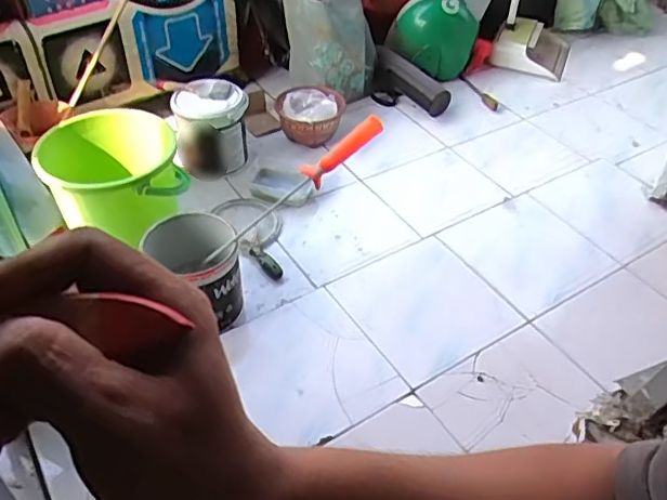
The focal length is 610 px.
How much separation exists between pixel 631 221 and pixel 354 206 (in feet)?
2.201

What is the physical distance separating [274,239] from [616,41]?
65.66 inches

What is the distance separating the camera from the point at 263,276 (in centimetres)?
131.1

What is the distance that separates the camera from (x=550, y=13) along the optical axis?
7.940ft

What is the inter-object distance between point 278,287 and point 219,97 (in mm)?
569

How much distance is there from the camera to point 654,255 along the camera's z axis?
1.368 metres

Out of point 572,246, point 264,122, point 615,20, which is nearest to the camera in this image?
point 572,246

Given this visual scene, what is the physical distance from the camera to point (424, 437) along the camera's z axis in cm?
103.4

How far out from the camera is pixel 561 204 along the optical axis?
4.816ft

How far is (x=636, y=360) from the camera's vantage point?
1145 mm

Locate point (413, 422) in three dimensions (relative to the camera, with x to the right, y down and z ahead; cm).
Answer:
(13.7, 29.7, 104.7)

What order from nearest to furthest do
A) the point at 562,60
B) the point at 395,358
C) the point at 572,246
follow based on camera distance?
the point at 395,358
the point at 572,246
the point at 562,60

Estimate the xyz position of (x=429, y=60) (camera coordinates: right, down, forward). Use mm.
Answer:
(331, -656, 2102)

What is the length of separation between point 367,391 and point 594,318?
19.61 inches

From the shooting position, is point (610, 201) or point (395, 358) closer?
point (395, 358)

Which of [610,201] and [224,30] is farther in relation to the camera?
[224,30]

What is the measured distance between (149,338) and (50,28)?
1644 millimetres

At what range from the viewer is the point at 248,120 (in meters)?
1.795

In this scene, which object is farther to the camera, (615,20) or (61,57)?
(615,20)

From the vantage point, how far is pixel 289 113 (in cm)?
167.5

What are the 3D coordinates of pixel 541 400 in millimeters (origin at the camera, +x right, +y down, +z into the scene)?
(367, 266, 1072)

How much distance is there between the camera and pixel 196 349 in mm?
200

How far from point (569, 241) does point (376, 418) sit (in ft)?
2.108
